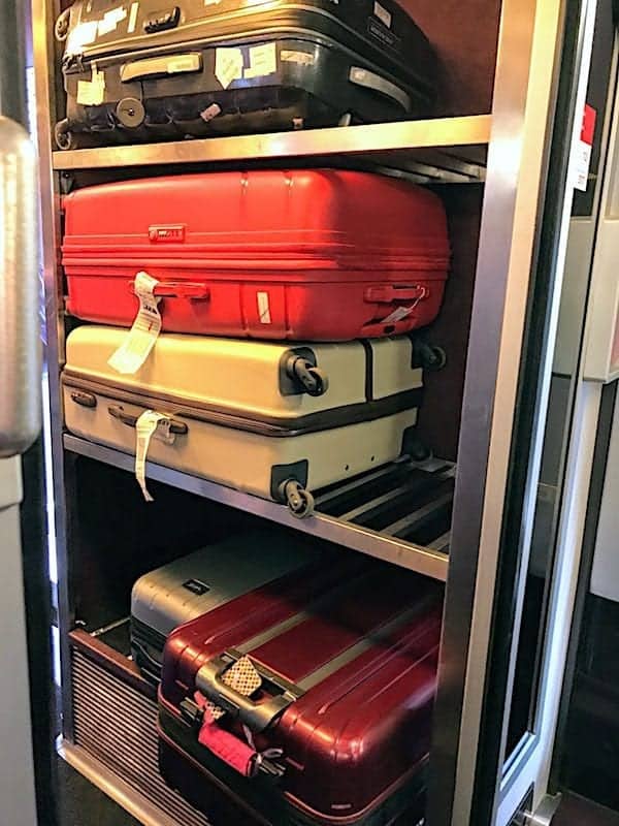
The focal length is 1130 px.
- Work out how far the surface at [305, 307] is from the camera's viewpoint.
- ~1.96 meters
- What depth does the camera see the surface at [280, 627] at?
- ~2.17 meters
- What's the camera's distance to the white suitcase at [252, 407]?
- ~2.02 meters
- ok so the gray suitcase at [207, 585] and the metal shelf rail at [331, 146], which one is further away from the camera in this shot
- the gray suitcase
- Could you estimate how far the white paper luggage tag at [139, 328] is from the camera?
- ~2.19 meters
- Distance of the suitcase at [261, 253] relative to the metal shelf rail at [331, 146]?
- ~0.22 meters
